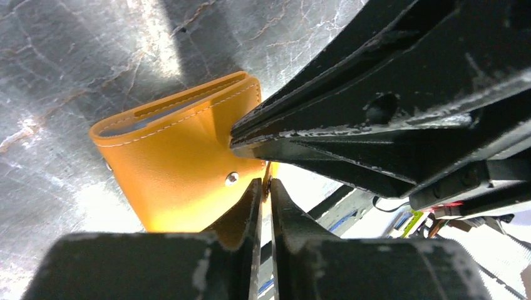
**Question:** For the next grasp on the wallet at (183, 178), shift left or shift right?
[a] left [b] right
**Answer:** a

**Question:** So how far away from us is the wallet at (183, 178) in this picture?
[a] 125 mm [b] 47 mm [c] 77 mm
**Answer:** a

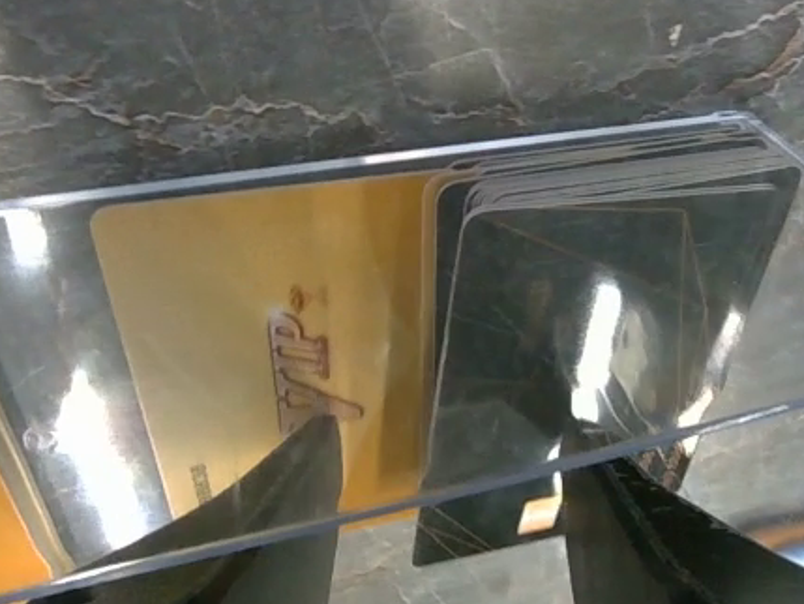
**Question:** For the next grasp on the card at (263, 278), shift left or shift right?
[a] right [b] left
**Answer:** b

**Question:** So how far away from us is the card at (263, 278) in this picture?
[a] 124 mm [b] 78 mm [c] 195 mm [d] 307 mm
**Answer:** a

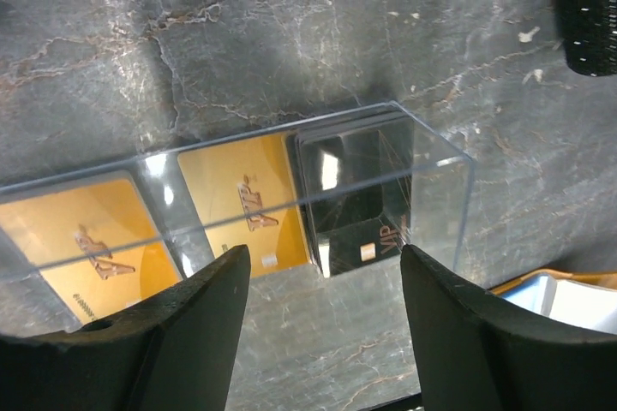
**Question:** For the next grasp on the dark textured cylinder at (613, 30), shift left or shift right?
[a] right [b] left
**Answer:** a

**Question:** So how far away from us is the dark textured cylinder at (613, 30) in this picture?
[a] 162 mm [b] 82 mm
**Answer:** a

